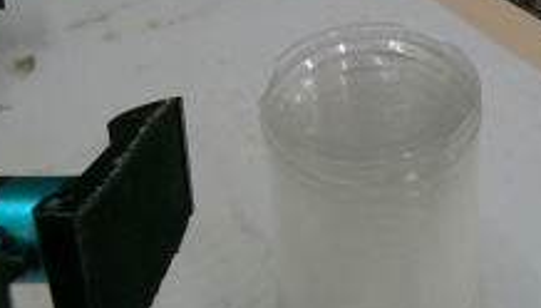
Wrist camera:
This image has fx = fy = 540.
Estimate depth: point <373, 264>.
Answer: ~132 mm
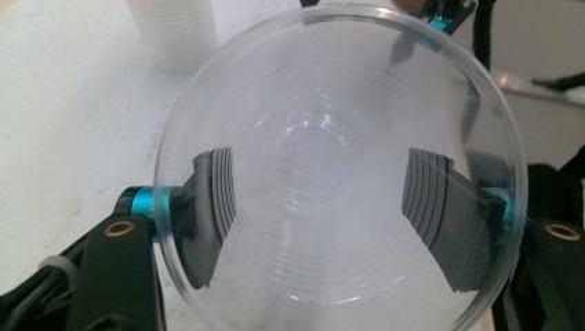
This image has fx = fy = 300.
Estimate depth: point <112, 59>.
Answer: ~311 mm
